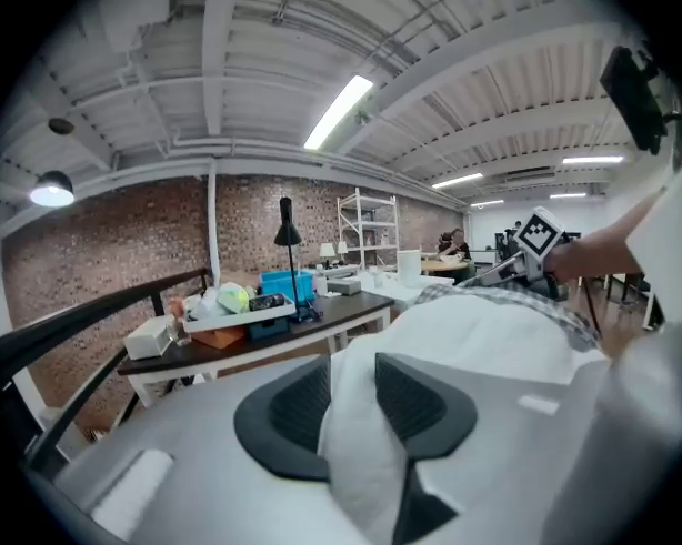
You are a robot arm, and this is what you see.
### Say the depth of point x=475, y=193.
Point x=475, y=193 sits about 444 centimeters away.

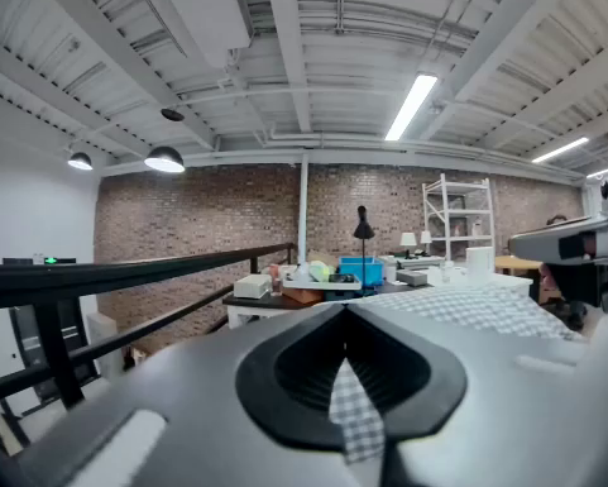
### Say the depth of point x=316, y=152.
Point x=316, y=152 sits about 316 centimeters away.

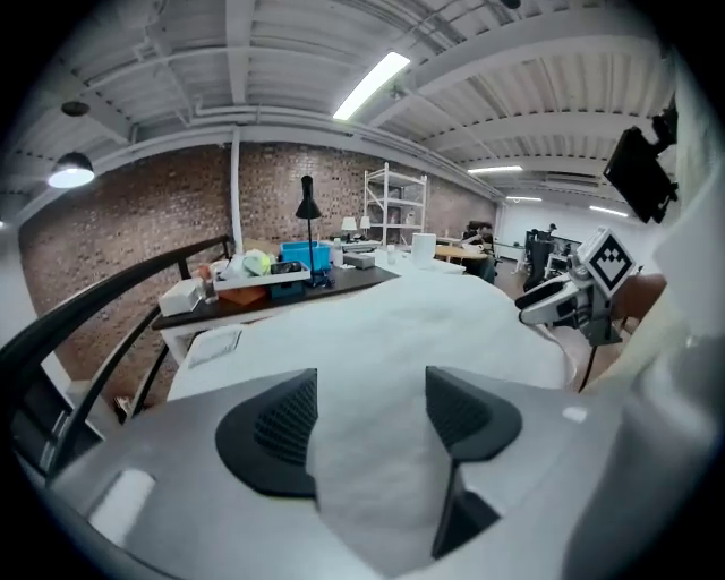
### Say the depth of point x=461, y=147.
Point x=461, y=147 sits about 300 centimeters away.

